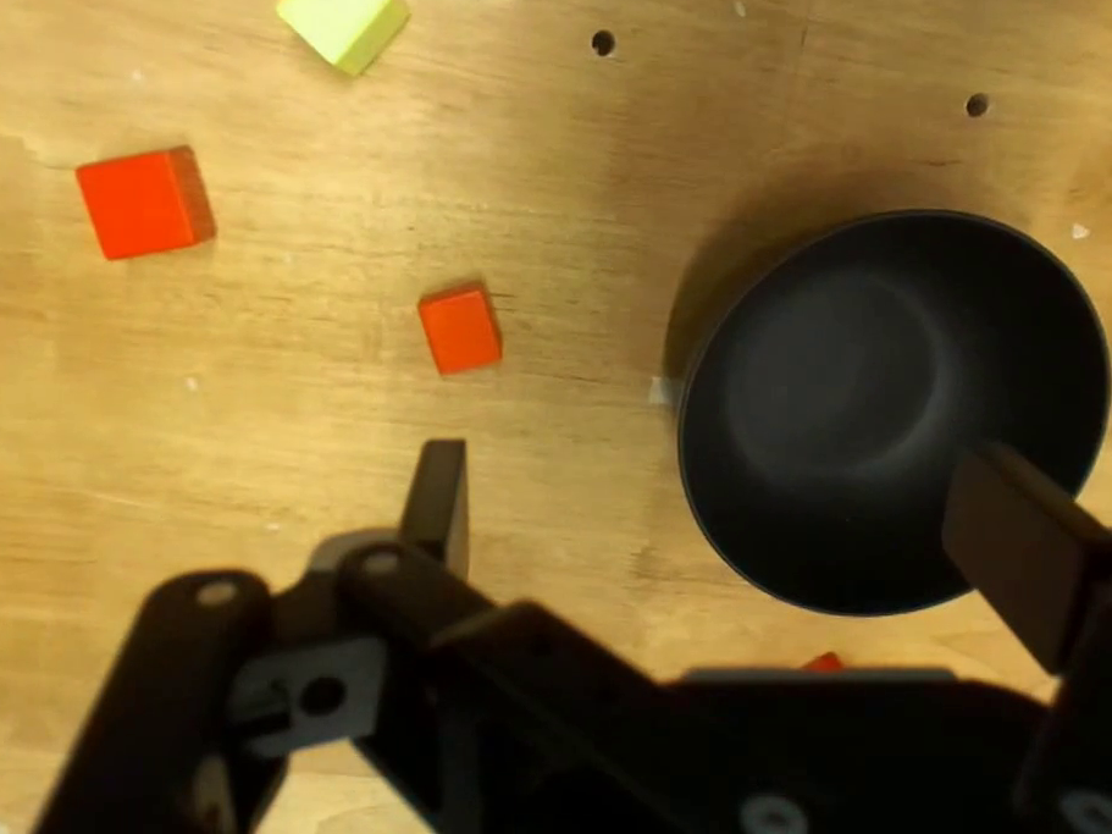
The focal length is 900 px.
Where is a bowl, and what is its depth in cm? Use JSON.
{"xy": [869, 396], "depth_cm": 41.3}
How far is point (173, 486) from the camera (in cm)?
41.8
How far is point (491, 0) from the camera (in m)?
0.355
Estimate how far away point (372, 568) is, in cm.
11.1
